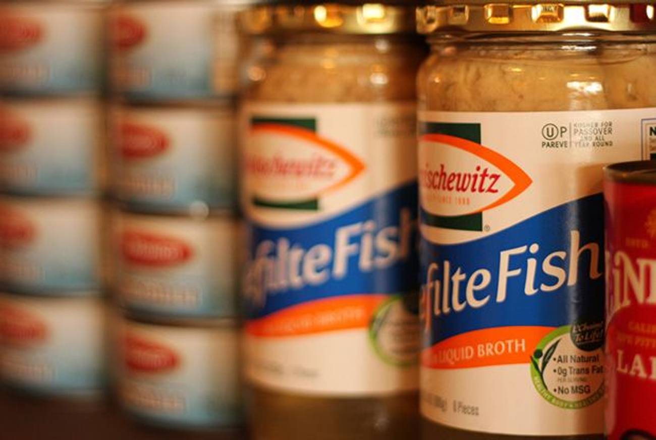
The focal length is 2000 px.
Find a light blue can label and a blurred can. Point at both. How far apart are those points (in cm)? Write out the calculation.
Light blue can label: pixel (175, 157), depth ≈ 84.3 cm
Blurred can: pixel (180, 374), depth ≈ 85.1 cm
Offset in the image plane ≈ 9.2 cm
Depth offset = 85.1 − 84.3 = 0.8 cm
Total distance = √(offset in the image plane² + depth offset²) = √(9.2² + 0.8²) = 9.2 cm
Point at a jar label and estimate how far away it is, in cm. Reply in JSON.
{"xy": [330, 248], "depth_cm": 75.3}
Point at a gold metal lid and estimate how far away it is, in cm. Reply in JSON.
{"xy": [329, 19], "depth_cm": 74.3}
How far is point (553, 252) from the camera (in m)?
0.674
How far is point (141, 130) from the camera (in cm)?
85.2
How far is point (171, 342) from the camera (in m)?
0.851
